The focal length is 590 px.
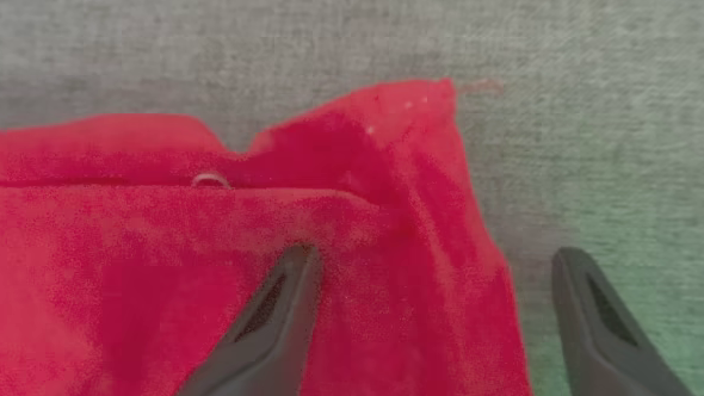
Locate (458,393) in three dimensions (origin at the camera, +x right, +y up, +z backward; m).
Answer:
(0.019, -0.034, -0.103)

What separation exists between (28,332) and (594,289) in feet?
0.33

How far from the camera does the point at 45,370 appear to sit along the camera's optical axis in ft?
0.38

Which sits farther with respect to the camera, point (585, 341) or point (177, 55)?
point (177, 55)

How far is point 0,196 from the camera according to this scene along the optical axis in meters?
0.12

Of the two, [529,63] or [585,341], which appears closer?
[585,341]

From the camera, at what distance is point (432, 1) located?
0.376ft

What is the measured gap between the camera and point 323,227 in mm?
107

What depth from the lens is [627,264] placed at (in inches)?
4.19

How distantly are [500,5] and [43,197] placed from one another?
9.4cm

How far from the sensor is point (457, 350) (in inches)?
4.00

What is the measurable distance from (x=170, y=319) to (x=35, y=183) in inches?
1.42

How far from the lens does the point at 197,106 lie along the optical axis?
121 mm

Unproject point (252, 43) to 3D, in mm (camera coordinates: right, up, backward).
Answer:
(-20, 31, -120)

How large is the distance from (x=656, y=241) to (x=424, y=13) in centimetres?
6.3

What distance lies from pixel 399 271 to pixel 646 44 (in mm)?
65

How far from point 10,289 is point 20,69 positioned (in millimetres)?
45

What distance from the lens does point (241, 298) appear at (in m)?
0.11

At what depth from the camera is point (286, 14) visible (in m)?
0.12

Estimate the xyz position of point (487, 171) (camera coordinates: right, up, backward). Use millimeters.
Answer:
(26, 5, -111)
